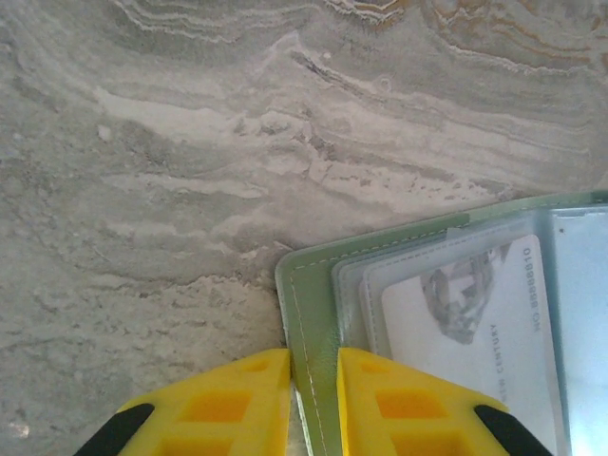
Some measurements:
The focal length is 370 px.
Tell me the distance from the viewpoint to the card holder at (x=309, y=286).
about 3.6 in
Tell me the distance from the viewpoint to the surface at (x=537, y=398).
about 4.5 in
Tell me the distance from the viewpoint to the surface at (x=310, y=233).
about 3.7 in
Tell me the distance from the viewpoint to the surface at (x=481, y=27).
about 4.2 in
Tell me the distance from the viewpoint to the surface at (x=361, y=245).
about 3.8 in
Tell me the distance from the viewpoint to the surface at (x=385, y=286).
about 3.9 in
